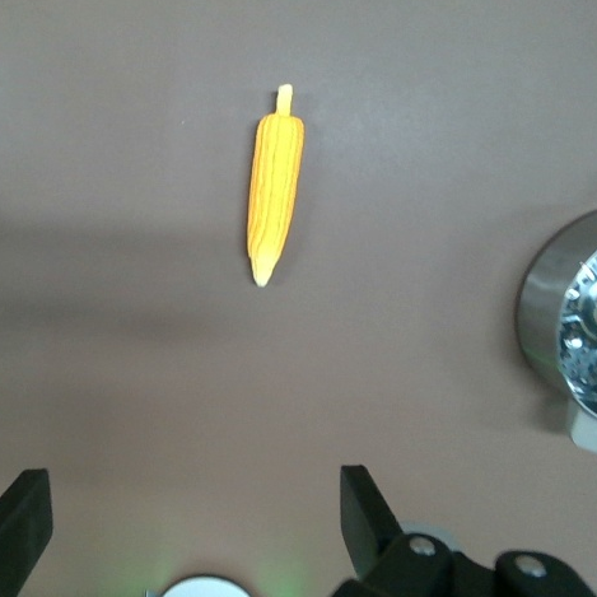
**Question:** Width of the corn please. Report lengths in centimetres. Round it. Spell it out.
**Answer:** five centimetres

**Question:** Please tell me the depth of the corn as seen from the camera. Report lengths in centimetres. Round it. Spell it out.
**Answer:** forty-nine centimetres

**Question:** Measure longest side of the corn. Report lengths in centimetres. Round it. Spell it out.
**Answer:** twenty-one centimetres

